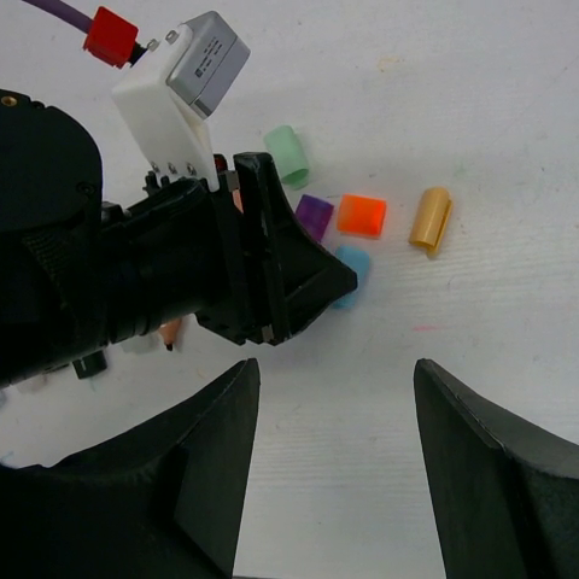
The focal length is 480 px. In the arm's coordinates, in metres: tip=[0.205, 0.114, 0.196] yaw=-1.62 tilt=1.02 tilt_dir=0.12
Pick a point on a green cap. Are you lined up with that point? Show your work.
Green cap: pixel (284, 145)
Where the gripper would land if it went straight down: (408, 355)
Gap right in the picture ≈ -0.087 m
Gap up in the picture ≈ 0.152 m
Picture right, in the arm's axes = (cos(yaw), sin(yaw)) = (cos(-1.62), sin(-1.62)) = (-0.049, -0.999)
Picture up, in the arm's axes = (-sin(yaw), cos(yaw)) = (0.999, -0.049)
Move = gap right * picture right + gap up * picture up = -0.087 * (-0.049, -0.999) + 0.152 * (0.999, -0.049) = (0.156, 0.079) m
Target = tip + move = (0.205, 0.114) + (0.156, 0.079) = (0.361, 0.193) m
Length of the move = sqrt(0.156^2 + 0.079^2) = 0.175 m
Lined up (within 0.02 m)? 0.175 >= 0.02, so no
